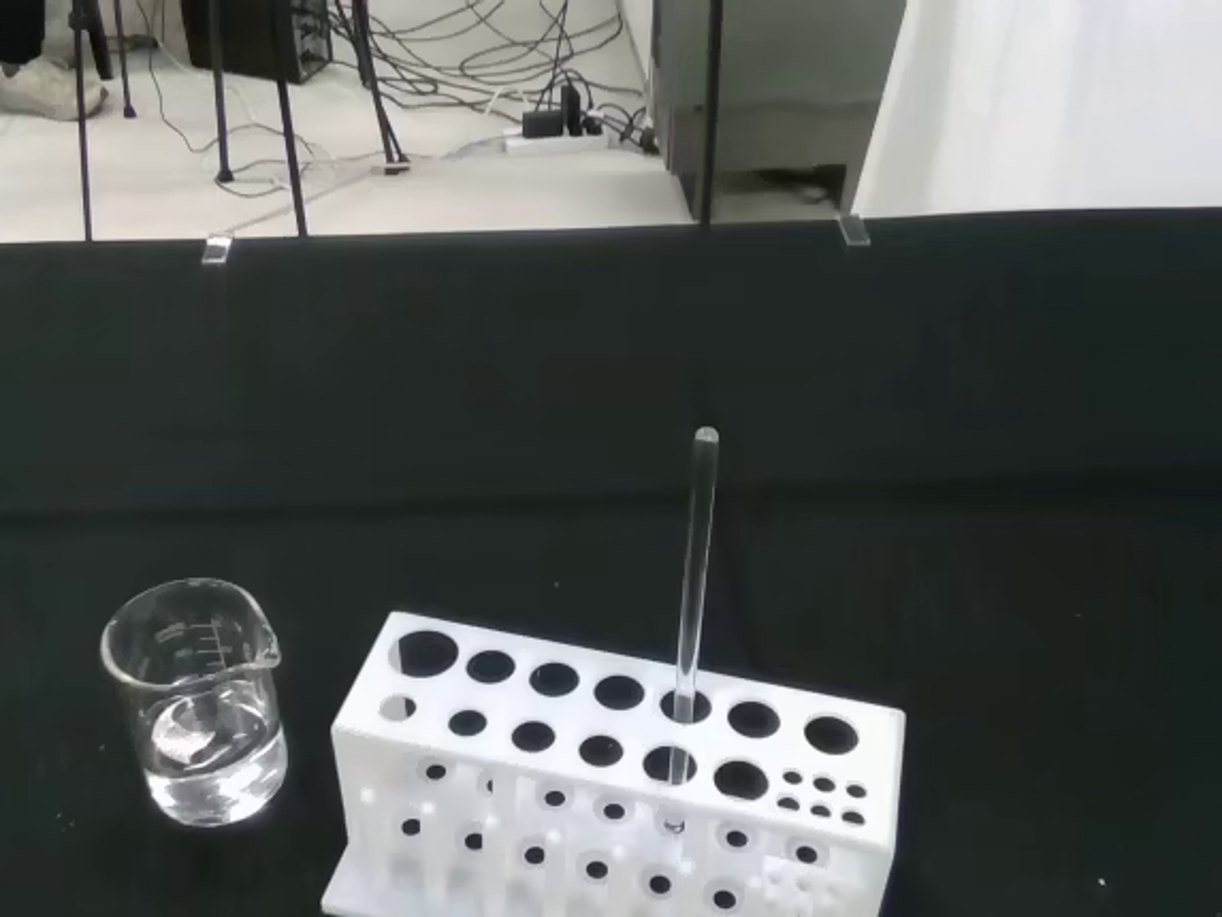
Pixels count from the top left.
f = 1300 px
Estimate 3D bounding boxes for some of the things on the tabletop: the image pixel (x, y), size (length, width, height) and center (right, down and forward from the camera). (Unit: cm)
- glass beaker: [193, 662], [7.1, 6.7, 9.8], [-18.5, 11.2, 58.3] cm

